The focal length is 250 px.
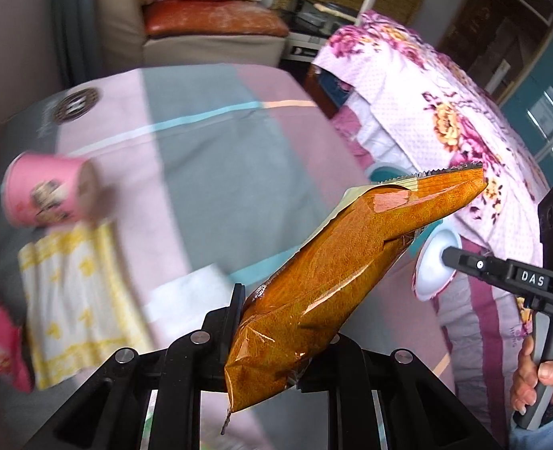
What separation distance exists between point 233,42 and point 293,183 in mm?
956

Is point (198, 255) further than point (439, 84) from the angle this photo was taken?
No

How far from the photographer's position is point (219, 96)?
1.012 ft

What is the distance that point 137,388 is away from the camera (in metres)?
0.052

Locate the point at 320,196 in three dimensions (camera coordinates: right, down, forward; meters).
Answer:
(0.049, -0.032, 0.270)

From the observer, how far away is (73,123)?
227 millimetres

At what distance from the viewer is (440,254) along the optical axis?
0.184 m

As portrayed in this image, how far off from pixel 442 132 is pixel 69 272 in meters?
0.684

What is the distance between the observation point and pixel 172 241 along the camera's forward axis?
8.00 inches

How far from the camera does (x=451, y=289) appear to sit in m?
0.494

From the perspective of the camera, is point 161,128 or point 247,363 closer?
point 247,363

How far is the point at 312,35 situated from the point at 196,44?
0.789 m

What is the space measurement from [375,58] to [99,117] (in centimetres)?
67.4

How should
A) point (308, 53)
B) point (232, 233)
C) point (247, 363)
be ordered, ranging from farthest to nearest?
1. point (308, 53)
2. point (232, 233)
3. point (247, 363)

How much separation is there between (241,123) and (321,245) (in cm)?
26.1

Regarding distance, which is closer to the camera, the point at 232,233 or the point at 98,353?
the point at 98,353

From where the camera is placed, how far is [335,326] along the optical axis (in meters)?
0.066

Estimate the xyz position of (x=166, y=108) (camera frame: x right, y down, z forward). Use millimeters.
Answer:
(-143, -155, 275)

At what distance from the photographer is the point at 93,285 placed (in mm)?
155

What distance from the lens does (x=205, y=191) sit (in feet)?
0.771

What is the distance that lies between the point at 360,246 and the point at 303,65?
64.38 inches

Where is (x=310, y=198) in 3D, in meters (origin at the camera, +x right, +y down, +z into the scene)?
(0.037, -0.029, 0.264)

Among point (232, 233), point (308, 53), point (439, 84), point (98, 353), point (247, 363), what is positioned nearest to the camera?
point (247, 363)
